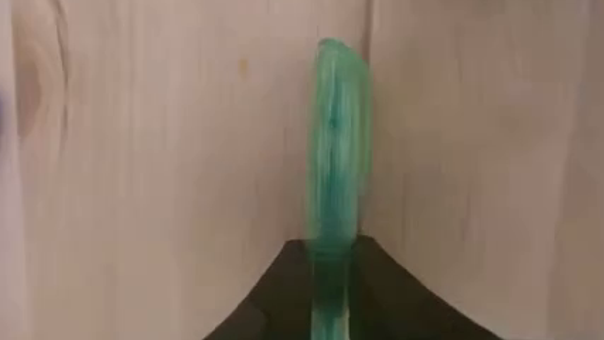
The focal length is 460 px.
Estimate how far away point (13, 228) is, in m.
0.133
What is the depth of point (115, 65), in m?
0.121
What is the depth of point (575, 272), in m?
0.110
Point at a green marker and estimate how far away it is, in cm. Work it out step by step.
Position in the image: (341, 126)
Opposite edges: (309, 230), (357, 232)
Size in the image = √((357 − 309)² + (232 − 230)²) = 48 px
Actual size ≈ 1.1 cm
Depth = focal length × actual size / size in the image = 460 × 1.1 / 48 = 10.5 cm
